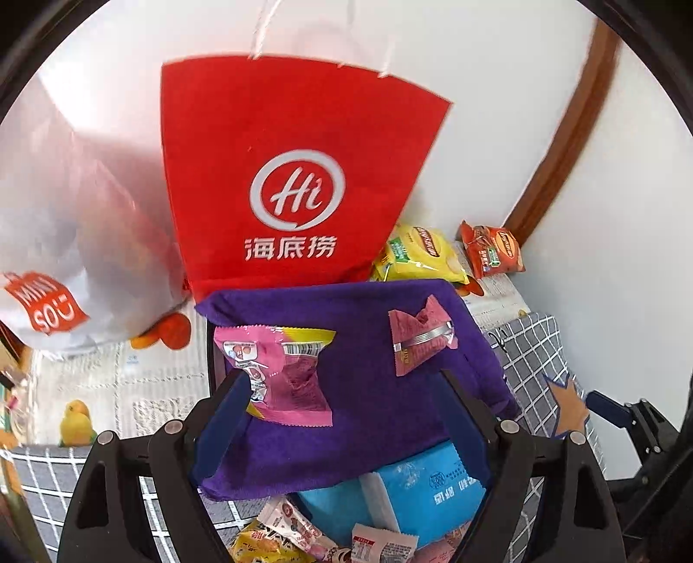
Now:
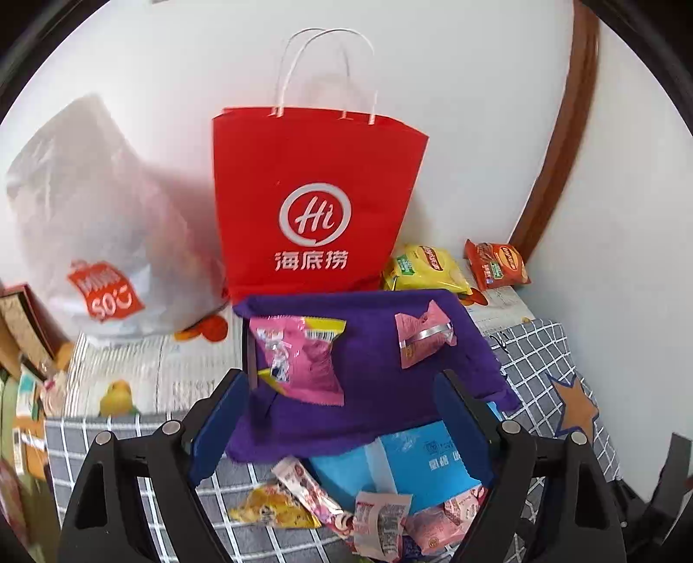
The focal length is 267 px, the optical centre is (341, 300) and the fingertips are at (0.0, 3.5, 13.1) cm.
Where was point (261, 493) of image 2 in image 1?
[249, 539]
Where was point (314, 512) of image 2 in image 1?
[308, 552]
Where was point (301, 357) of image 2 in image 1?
[281, 377]
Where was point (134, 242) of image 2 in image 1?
[63, 242]
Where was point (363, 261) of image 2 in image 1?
[355, 248]
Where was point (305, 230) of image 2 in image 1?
[284, 210]
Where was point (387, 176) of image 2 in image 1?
[396, 144]
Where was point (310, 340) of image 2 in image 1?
[291, 356]
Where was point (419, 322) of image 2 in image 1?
[417, 322]
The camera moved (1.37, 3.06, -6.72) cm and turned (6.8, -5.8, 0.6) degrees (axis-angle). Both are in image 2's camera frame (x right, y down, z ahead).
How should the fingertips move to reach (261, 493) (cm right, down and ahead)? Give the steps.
Same point in image 1: (249, 539)
Lens distortion: too large to triangulate
Depth ≈ 18.6 cm
Right of the camera ≈ -7.2 cm
Down from the camera ≈ 17.4 cm
From the fingertips = (right, down, depth) - fingertips = (-7.2, 17.4, 18.6) - (0.0, 3.5, 13.1) = (-7.2, 13.9, 5.5) cm
Is that point where the fingertips would close? no
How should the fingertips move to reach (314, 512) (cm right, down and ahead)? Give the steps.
Same point in image 1: (308, 552)
Lens distortion: too large to triangulate
Depth ≈ 19.0 cm
Right of the camera ≈ -2.6 cm
Down from the camera ≈ 19.7 cm
From the fingertips = (right, down, depth) - fingertips = (-2.6, 19.7, 19.0) - (0.0, 3.5, 13.1) = (-2.6, 16.2, 5.9) cm
Is that point where the fingertips would close? no
